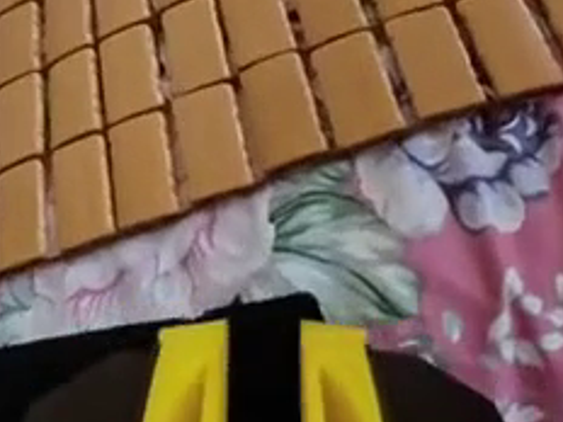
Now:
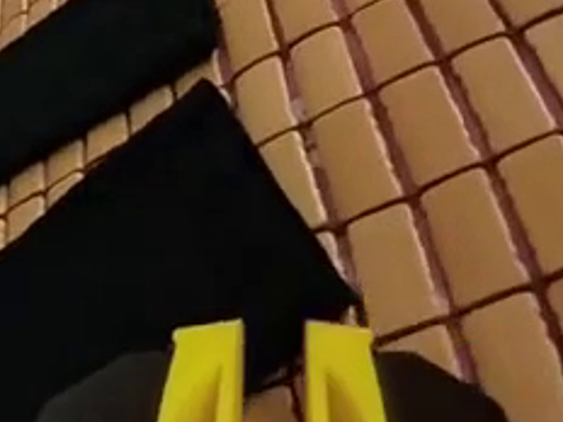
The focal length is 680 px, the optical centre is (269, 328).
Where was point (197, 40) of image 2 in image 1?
out of view
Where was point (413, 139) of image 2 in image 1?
out of view
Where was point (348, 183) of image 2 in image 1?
out of view
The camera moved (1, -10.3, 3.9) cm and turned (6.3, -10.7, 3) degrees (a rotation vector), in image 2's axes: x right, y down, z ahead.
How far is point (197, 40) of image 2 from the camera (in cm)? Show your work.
Same point in image 1: out of view, so can't triangulate
Depth ≈ 24.5 cm
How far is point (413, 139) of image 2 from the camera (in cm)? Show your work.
Same point in image 1: out of view, so can't triangulate
Depth ≈ 18.8 cm
